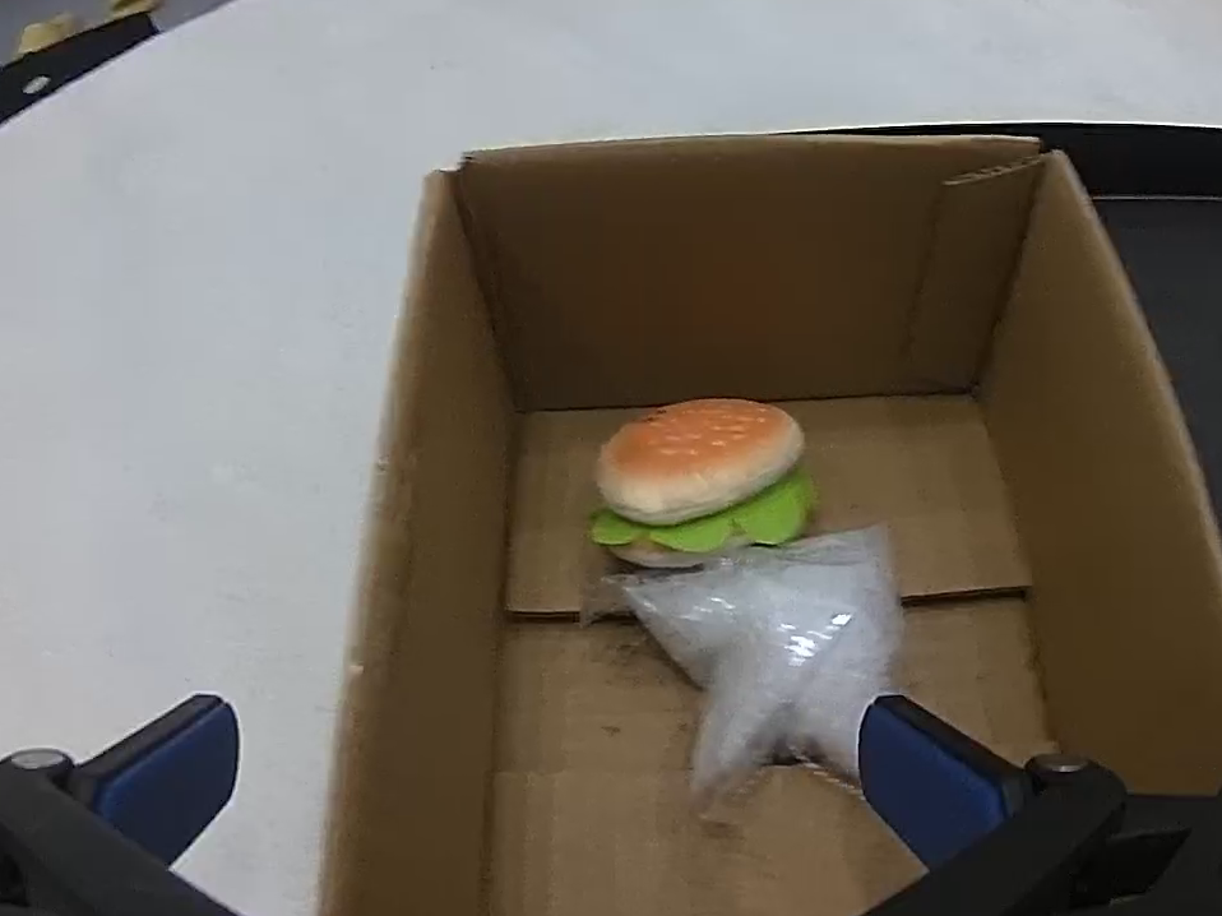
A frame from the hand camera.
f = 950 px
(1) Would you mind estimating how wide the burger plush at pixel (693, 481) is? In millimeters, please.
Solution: approximately 46 millimeters
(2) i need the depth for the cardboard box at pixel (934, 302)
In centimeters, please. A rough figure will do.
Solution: approximately 22 centimeters
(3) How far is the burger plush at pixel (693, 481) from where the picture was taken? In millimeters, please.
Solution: approximately 206 millimeters
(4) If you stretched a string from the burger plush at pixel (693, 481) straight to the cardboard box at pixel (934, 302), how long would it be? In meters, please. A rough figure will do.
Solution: approximately 0.08 meters
